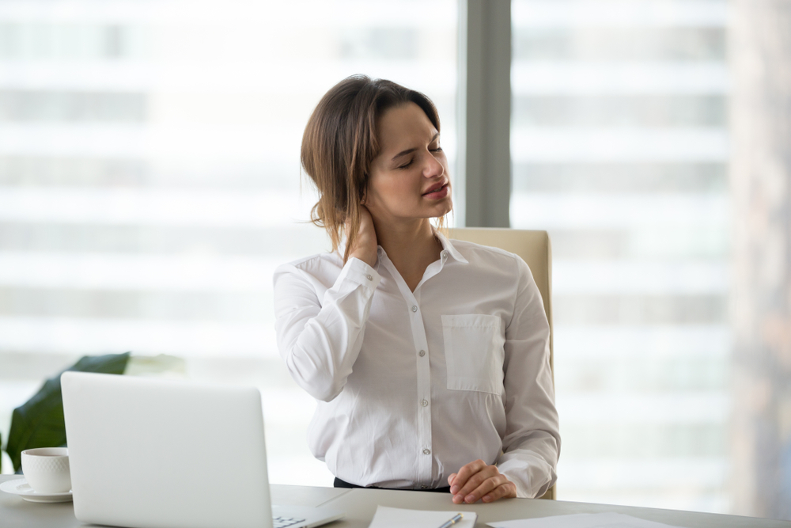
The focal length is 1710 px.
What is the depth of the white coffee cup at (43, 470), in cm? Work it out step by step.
Endpoints: (22, 470), (69, 470)
Physical size: about 8.0 cm
Size in the image = 69 - 22 = 47 px
Depth = focal length * physical size / size in the image = 1710 * 8.0 / 47 = 291.1 cm
